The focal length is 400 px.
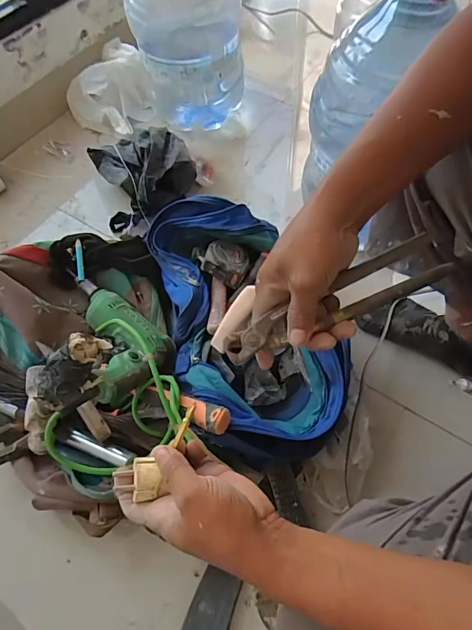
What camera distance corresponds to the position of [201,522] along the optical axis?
0.979ft

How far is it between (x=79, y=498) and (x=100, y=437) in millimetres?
99

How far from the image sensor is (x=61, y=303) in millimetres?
675

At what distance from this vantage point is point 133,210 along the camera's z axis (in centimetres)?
88.0

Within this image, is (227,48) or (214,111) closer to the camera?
(227,48)

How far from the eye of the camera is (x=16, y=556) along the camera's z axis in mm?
571

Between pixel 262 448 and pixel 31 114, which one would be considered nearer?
pixel 262 448

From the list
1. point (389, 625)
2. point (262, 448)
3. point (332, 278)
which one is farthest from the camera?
point (262, 448)

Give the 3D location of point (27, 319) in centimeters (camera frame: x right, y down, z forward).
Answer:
(-31.9, 0.7, 61.4)

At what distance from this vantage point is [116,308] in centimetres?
62.5

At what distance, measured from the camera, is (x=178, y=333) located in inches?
25.71

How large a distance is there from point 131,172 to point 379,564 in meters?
0.807

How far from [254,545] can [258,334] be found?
0.166 meters

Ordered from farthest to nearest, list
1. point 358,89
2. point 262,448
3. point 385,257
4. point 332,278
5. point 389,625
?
point 358,89 > point 262,448 > point 385,257 > point 332,278 > point 389,625

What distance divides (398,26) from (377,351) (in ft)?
1.573

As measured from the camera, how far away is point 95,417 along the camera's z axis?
0.560 meters

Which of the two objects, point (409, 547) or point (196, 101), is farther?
point (196, 101)

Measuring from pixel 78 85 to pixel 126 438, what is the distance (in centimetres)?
88.3

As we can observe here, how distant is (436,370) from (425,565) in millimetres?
447

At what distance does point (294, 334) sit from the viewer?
35.4 cm

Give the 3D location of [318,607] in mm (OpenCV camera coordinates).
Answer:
(58, 205, 281)

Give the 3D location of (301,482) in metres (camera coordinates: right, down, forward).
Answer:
(0.104, 0.263, 0.632)

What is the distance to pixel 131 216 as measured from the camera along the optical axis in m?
0.888
